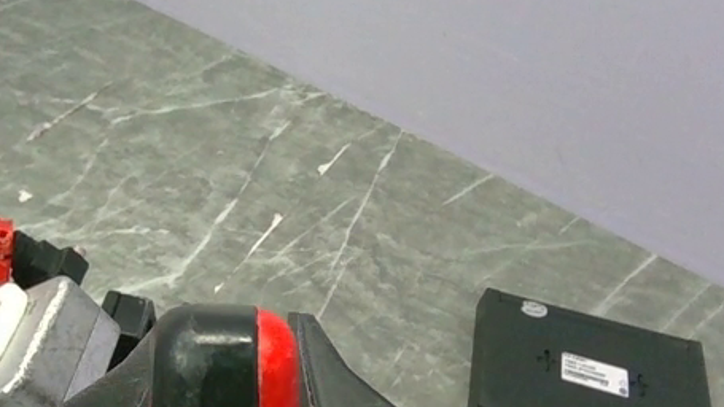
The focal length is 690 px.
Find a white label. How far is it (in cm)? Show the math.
Pixel: (586, 372)
Endpoints: (562, 365), (628, 384)
Apparent size = √((628 - 562)² + (384 - 365)²) = 69 px
Real size ≈ 4.6 cm
Distance from the camera = focal length × real size / apparent size = 690 × 4.6 / 69 = 46.0 cm
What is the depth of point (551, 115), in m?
0.561
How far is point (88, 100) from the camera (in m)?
0.637
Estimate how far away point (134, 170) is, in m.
0.588
